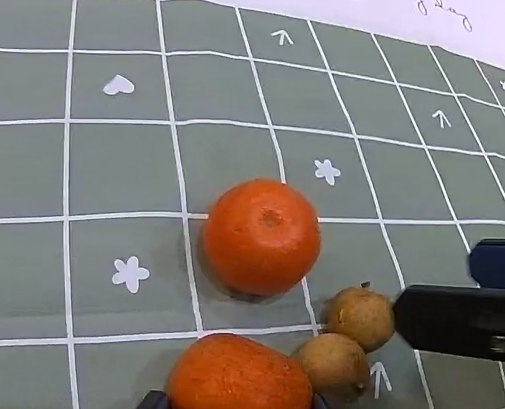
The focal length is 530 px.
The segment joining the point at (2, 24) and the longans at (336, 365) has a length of 22.5 centimetres.
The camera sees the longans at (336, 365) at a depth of 17.2 centimetres.
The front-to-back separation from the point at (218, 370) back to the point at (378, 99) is 14.8 centimetres.
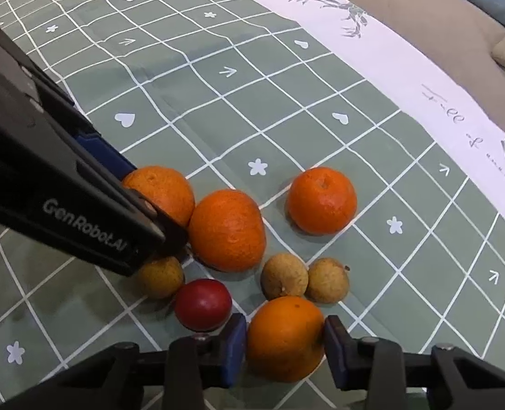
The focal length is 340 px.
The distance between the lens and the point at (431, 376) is 7.2 centimetres.
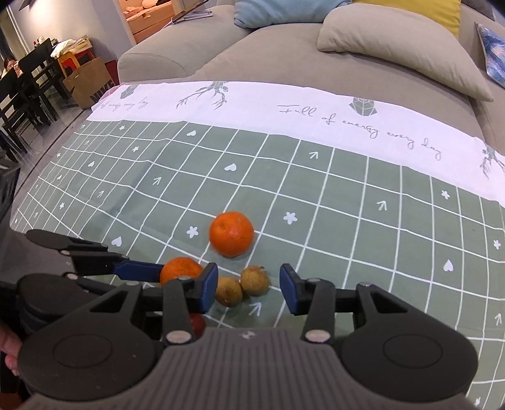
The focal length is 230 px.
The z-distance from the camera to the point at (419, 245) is 20.0 centimetres.
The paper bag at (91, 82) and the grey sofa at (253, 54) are 151.3 centimetres apart.
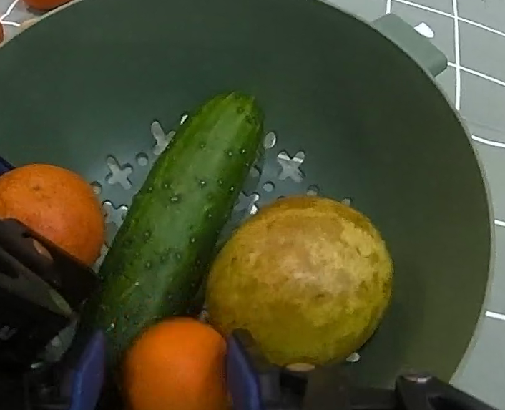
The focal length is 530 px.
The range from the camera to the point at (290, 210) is 18.2 centimetres.
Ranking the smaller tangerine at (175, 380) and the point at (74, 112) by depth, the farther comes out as the point at (74, 112).
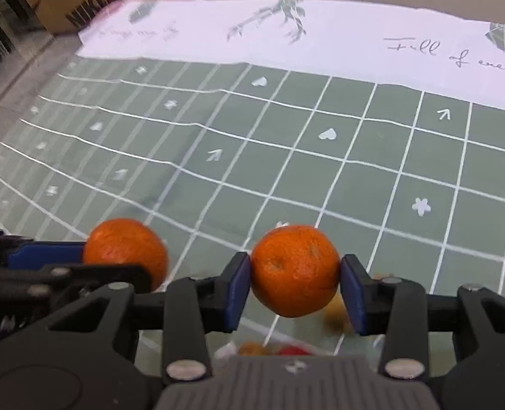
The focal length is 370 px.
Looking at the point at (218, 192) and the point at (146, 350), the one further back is the point at (218, 192).
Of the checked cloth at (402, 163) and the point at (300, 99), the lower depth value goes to the checked cloth at (402, 163).
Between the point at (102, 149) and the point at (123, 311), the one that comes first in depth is the point at (123, 311).
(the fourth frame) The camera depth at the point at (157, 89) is 23.6 centimetres.
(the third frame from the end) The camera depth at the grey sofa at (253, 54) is 49.1 centimetres.
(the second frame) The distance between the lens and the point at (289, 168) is 23.8 centimetres.
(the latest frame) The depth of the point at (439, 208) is 24.6 centimetres.
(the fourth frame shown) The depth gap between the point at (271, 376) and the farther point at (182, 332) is 4.0 centimetres.
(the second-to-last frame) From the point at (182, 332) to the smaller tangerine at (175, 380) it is 1.4 centimetres.
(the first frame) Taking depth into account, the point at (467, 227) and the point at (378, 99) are 8.8 centimetres apart.
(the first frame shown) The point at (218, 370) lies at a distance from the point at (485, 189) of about 20.6 centimetres.
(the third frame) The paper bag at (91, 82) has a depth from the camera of 125.8 centimetres.
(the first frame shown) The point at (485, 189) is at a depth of 27.9 centimetres.
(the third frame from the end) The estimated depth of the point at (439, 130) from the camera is 28.1 centimetres.
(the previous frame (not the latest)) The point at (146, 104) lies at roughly 24.1 centimetres from the camera.
